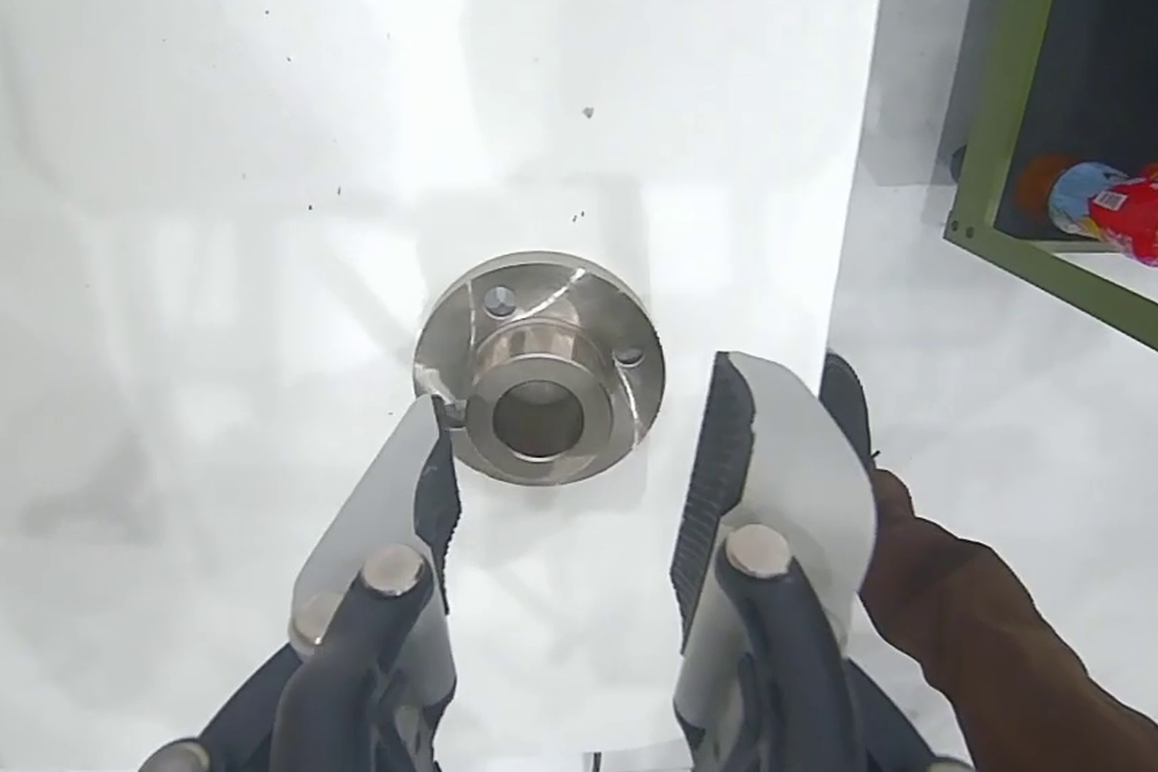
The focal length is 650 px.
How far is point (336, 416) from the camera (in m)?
0.162
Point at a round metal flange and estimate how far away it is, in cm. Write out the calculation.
Location: (539, 369)
Edge pixels: (481, 265), (603, 471)
Size in the image = √((603 − 481)² + (471 − 265)²) = 239 px
True size ≈ 5.2 cm
Depth = focal length × true size / size in the image = 650 × 5.2 / 239 = 14.1 cm
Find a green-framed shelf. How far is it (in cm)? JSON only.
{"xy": [1000, 60], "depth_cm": 55.9}
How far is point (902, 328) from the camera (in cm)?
80.8
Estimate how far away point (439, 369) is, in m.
0.146
